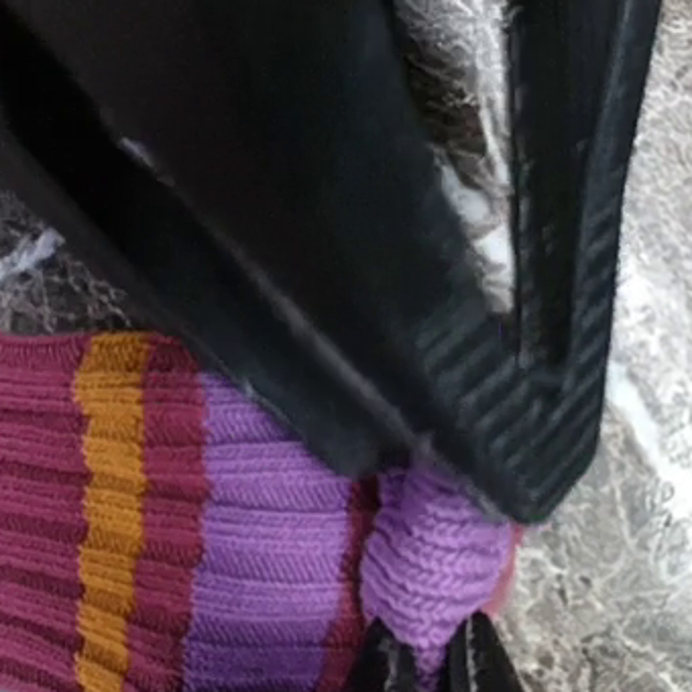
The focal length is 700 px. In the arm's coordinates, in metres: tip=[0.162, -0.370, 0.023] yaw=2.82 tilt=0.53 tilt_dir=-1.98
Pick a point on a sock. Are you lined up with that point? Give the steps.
Sock: at (64, 524)
Spot straight below the gripper: (430, 621)
Error right in the image ≈ -0.060 m
Error up in the image ≈ 0.015 m
Image right, in the arm's axes = (cos(yaw), sin(yaw)) = (cos(2.82), sin(2.82)) = (-0.949, 0.316)
Image up, in the arm's axes = (-sin(yaw), cos(yaw)) = (-0.316, -0.949)
Move = error right * image right + error up * image up = -0.060 * (-0.949, 0.316) + 0.015 * (-0.316, -0.949) = (0.052, -0.033) m
Goal = tip + move = (0.162, -0.370) + (0.052, -0.033) = (0.214, -0.403) m
Distance to move = sqrt(0.052^2 + (-0.033)^2) = 0.062 m
Lined up (within 0.02 m)? 0.062 >= 0.02, so no
